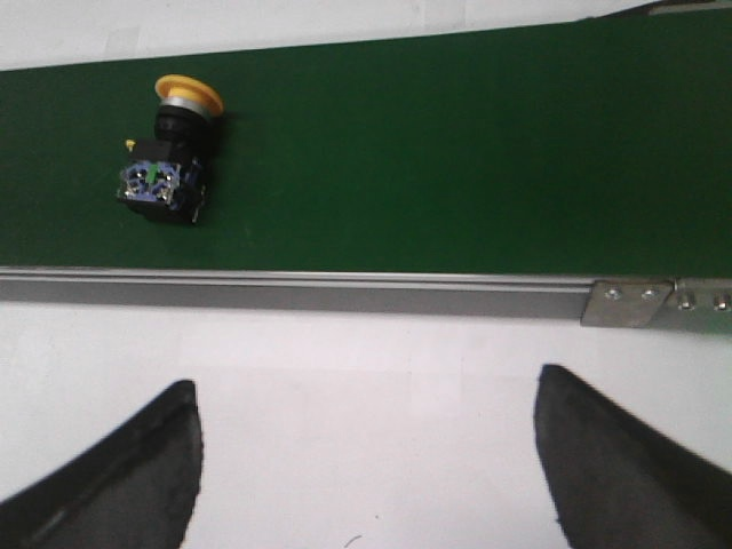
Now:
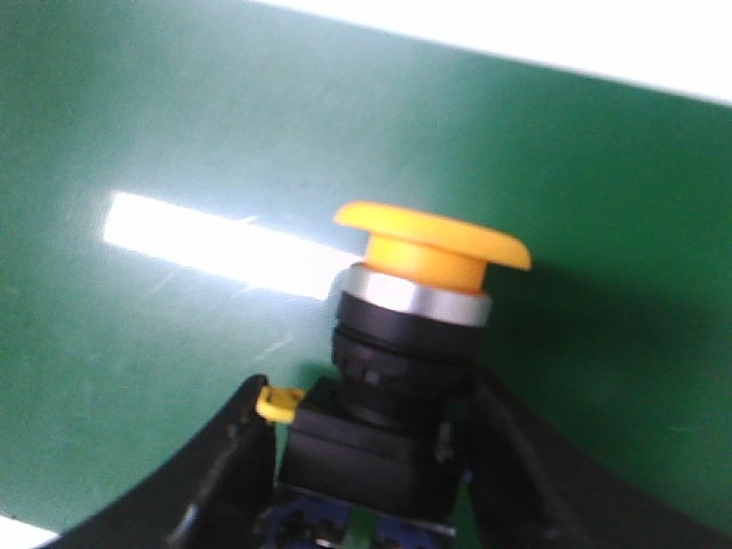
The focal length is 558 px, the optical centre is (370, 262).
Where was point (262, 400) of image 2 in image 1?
on the gripper
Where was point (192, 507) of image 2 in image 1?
on the gripper
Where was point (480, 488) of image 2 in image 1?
on the gripper
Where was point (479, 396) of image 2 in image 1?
on the gripper
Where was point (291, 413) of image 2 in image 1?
on the gripper
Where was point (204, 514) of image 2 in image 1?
on the gripper
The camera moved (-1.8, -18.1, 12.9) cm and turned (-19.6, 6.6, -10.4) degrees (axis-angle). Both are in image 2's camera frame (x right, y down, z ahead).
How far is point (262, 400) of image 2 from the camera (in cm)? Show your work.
In image 1: it moves with the camera, so can't triangulate
Depth ≈ 10.0 cm
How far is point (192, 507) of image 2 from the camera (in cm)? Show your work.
In image 1: it moves with the camera, so can't triangulate
Depth ≈ 7.0 cm
